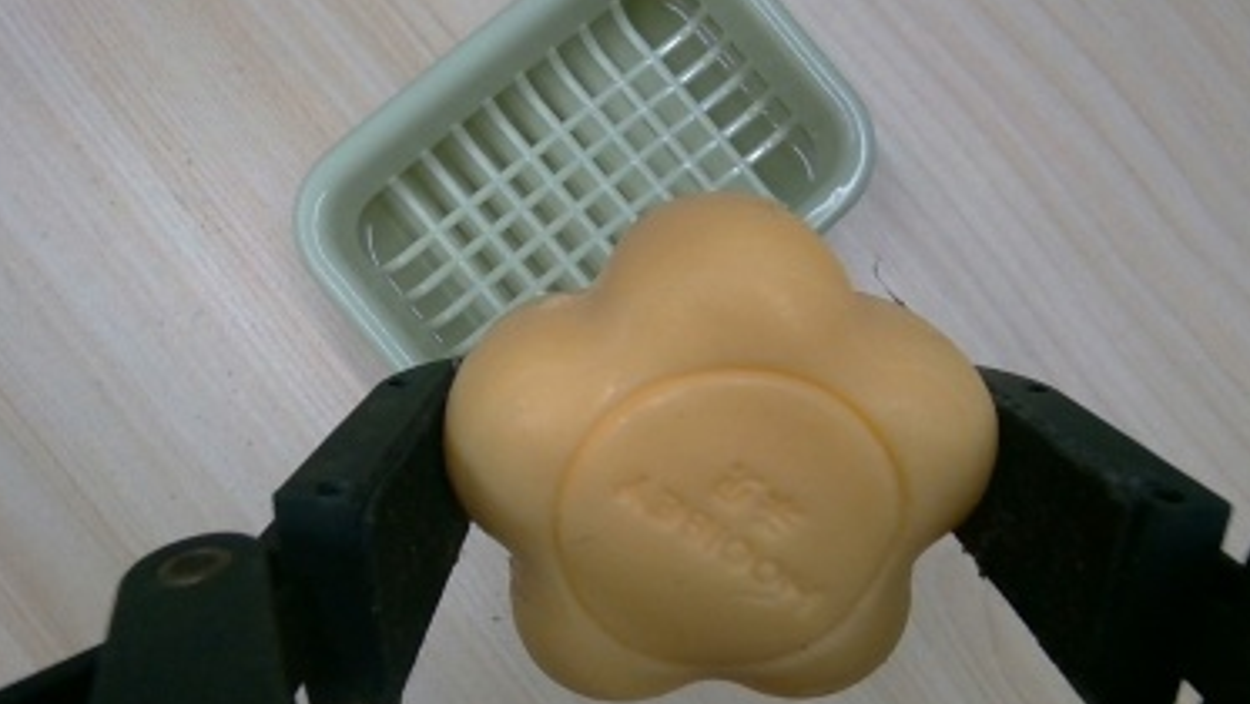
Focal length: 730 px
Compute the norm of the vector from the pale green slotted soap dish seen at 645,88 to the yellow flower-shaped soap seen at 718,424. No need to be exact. The segment joining the pale green slotted soap dish seen at 645,88 and the yellow flower-shaped soap seen at 718,424 has a length of 14 cm.
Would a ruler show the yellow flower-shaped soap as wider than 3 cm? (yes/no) yes
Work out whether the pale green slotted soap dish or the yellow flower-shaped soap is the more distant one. Of the pale green slotted soap dish and the yellow flower-shaped soap, the more distant from the viewpoint is the pale green slotted soap dish.
